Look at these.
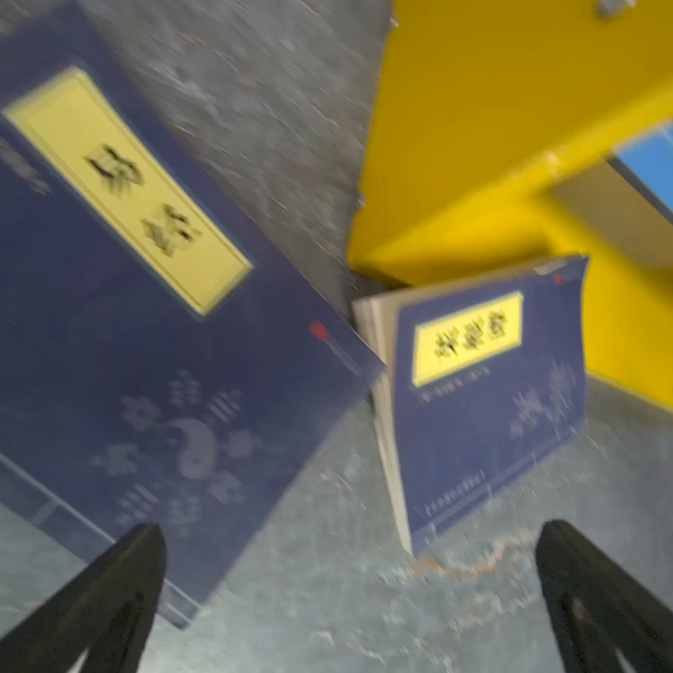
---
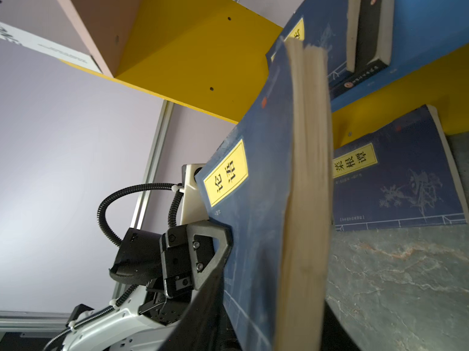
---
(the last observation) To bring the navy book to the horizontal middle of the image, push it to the left.
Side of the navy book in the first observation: left.
